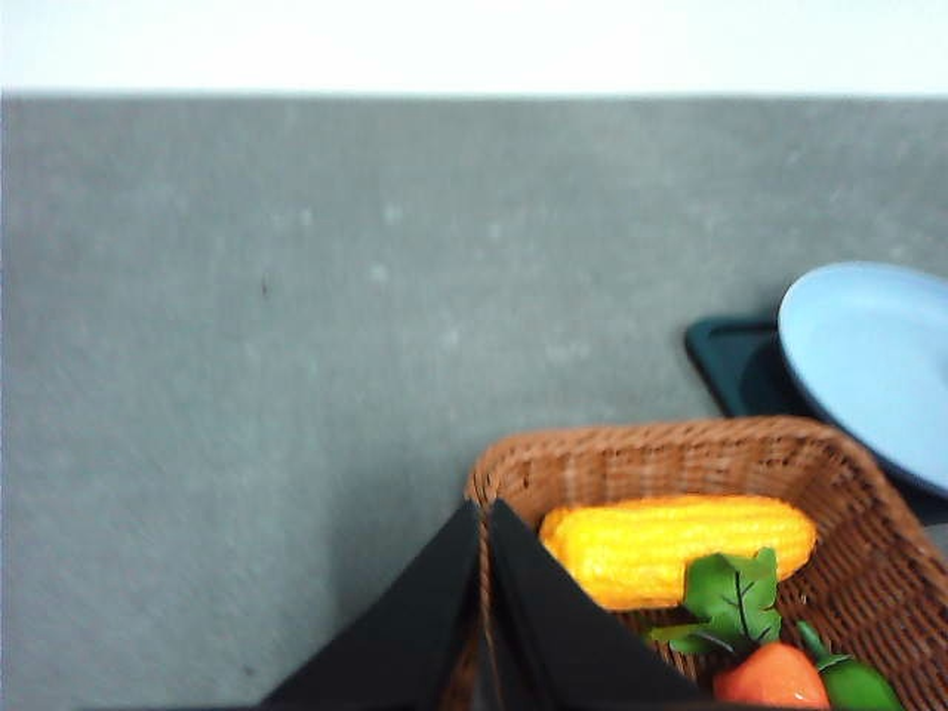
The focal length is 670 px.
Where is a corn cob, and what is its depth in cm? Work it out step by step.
Pixel: (627, 551)
Endpoints: (675, 497), (683, 591)
Size in the image = sqrt((683 - 675)^2 + (591 - 497)^2) = 94 px
Actual size: about 4.0 cm
Distance from the camera = focal length * actual size / size in the image = 670 * 4.0 / 94 = 28.5 cm
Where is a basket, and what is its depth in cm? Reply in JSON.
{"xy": [870, 588], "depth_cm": 30.7}
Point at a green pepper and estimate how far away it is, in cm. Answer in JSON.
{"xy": [856, 688], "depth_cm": 26.7}
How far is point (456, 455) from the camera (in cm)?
38.2
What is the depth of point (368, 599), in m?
0.318
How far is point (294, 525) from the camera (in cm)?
34.1
